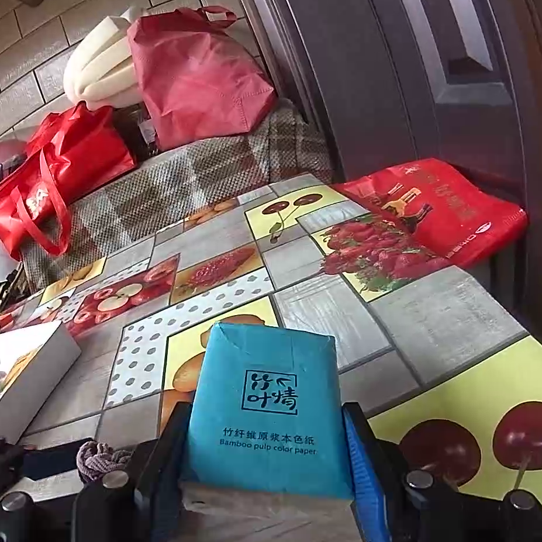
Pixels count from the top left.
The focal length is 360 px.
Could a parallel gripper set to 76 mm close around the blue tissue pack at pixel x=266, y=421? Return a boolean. true
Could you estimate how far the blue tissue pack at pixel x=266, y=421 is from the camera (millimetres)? about 105 mm
